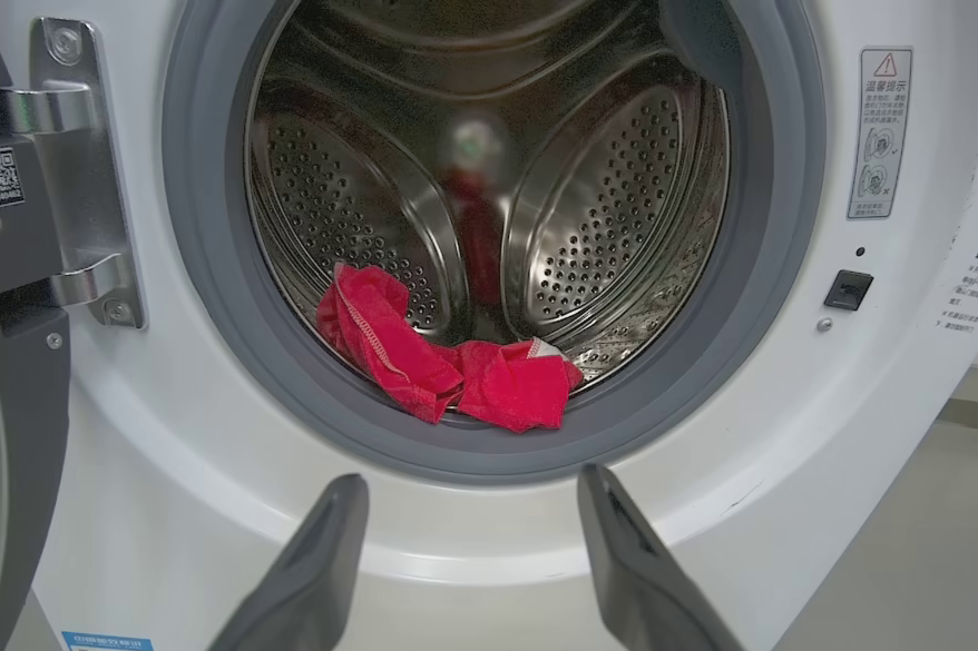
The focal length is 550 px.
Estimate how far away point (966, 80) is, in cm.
24.4
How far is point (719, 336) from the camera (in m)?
0.320
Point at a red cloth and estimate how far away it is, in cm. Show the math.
Position in the image: (506, 382)
Endpoints: (319, 307), (562, 416)
Size in the image = √((562 − 319)² + (416 − 307)²) = 266 px
Real size ≈ 18.7 cm
Depth = focal length × real size / size in the image = 550 × 18.7 / 266 = 38.7 cm
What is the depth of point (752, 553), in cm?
39.2
